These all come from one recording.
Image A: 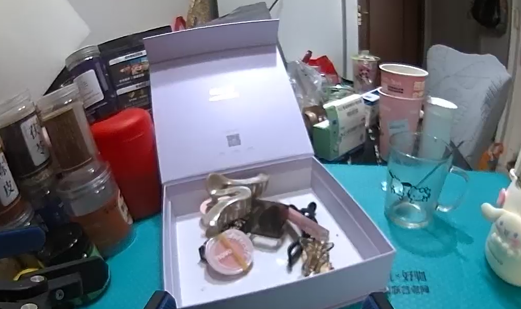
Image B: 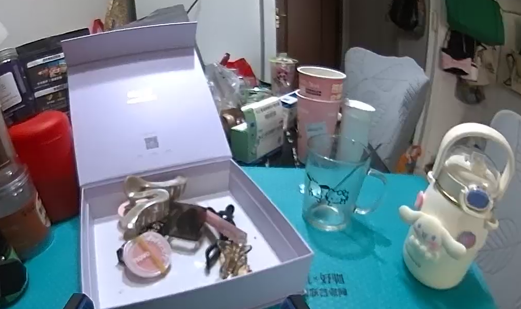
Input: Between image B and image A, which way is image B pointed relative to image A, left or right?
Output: right
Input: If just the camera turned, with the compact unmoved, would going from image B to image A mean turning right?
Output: no
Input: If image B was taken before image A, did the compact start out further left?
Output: yes
